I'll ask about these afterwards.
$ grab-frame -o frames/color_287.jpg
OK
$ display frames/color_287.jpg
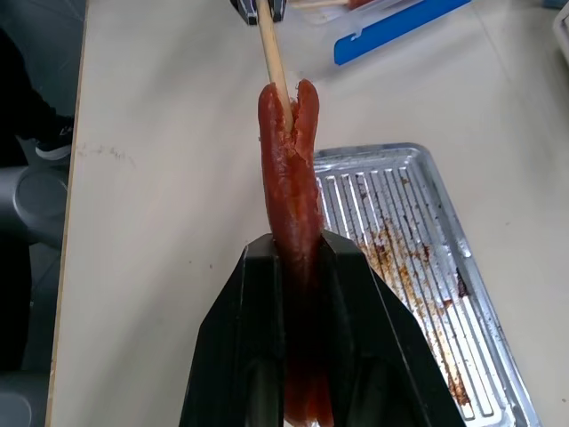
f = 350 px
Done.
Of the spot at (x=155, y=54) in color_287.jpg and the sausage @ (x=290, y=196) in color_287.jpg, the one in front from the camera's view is the sausage @ (x=290, y=196) in color_287.jpg.
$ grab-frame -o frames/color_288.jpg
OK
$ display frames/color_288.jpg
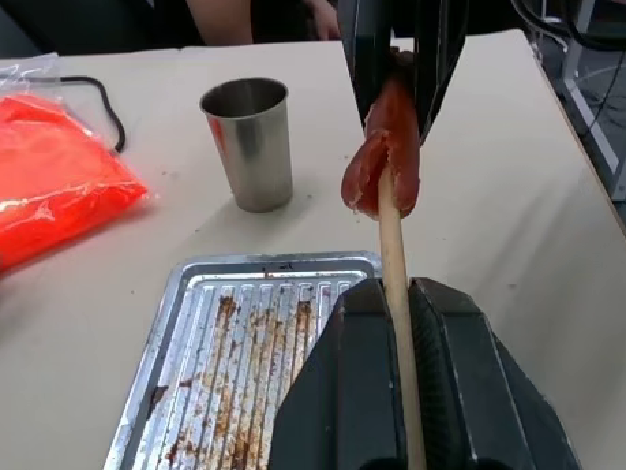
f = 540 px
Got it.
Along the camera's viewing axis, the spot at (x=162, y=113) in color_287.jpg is 30.0 centimetres out.
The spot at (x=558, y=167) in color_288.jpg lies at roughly 40.8 centimetres from the camera.
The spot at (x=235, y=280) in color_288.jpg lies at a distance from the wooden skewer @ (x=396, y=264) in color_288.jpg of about 26.2 centimetres.
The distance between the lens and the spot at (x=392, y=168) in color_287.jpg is 28.3 centimetres.
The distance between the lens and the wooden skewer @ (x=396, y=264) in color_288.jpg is 9.2 centimetres.
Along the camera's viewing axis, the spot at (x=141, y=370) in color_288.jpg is 29.6 centimetres out.
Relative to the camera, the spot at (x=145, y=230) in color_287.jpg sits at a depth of 26.2 centimetres.
